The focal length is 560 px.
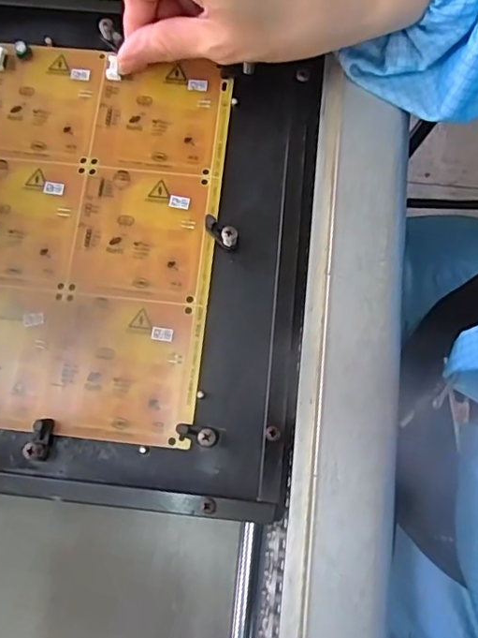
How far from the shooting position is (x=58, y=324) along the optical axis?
11.05 inches

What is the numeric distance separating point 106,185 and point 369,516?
0.692ft

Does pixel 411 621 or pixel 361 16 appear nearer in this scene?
pixel 361 16

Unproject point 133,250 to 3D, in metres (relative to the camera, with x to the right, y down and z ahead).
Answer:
(-0.055, -0.036, 0.288)

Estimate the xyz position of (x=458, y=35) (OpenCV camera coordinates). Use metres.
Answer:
(0.105, -0.135, 0.268)

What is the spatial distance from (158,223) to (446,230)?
1.075 ft

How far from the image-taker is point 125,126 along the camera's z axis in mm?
304

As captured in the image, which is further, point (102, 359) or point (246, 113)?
point (246, 113)

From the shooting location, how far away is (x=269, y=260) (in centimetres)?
28.8

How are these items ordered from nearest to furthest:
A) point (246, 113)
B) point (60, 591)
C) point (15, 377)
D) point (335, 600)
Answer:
point (335, 600) → point (15, 377) → point (246, 113) → point (60, 591)

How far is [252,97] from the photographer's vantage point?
1.002 feet

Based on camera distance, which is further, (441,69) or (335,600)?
(441,69)

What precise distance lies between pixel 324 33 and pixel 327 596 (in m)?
0.26

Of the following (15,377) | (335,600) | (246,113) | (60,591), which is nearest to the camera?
(335,600)

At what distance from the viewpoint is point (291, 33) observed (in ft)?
0.86

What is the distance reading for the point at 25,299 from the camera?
0.28m

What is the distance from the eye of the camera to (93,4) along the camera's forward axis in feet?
1.02

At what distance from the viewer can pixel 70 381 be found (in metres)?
0.28

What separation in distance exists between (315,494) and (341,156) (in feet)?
0.55

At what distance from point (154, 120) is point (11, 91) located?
8.3 cm

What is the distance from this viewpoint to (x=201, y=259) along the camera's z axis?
288mm

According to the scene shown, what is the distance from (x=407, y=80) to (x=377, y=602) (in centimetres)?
25.6

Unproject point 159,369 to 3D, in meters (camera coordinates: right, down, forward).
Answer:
(-0.040, 0.025, 0.275)
